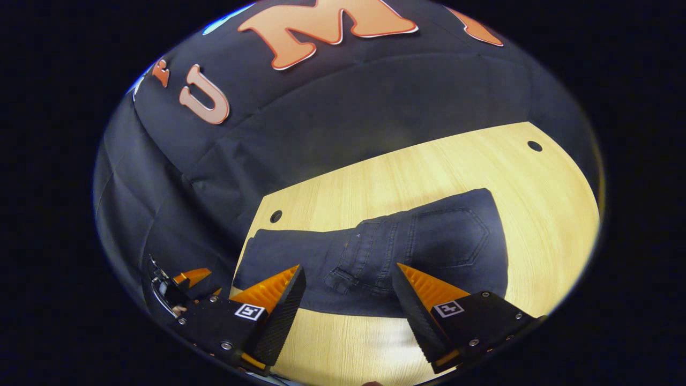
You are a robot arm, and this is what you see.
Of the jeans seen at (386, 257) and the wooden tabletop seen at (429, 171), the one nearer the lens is the jeans.
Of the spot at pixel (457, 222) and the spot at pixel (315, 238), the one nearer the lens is the spot at pixel (457, 222).
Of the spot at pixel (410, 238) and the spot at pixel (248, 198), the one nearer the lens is the spot at pixel (410, 238).
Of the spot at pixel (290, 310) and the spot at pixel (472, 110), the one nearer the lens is the spot at pixel (290, 310).
